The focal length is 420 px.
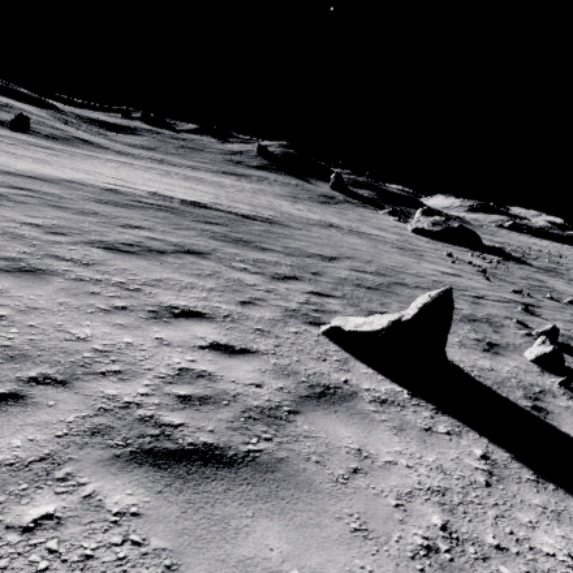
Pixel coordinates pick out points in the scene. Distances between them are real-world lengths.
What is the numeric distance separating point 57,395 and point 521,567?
126 inches

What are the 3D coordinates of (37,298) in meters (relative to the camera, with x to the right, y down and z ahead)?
(-2.79, 0.14, 4.44)

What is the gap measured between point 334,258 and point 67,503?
1173 centimetres

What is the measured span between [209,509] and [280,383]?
1.87 metres

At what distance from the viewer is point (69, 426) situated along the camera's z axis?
8.49 feet

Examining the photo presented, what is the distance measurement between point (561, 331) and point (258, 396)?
10390mm

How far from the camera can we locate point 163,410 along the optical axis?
10.0 ft

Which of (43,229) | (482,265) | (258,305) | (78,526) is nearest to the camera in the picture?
(78,526)

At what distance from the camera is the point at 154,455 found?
2568 millimetres

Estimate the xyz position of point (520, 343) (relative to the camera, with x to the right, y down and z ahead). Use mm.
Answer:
(4728, 1171, 8865)

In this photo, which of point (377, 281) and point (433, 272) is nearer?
point (377, 281)

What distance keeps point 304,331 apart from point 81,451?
3.81 meters

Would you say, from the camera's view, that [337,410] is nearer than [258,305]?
Yes

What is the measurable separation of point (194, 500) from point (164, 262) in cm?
587

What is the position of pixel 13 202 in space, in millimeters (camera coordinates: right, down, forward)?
(-6392, -1958, 9334)

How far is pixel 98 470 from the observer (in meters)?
2.30

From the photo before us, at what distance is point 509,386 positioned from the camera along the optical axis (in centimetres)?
603

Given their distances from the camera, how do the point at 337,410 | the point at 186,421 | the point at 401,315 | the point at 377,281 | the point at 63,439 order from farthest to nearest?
the point at 377,281
the point at 401,315
the point at 337,410
the point at 186,421
the point at 63,439

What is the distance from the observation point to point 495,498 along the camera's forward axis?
3225mm

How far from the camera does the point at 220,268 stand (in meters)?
8.29

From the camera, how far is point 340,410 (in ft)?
12.7

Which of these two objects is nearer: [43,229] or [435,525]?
[435,525]

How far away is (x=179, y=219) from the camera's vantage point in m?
13.1
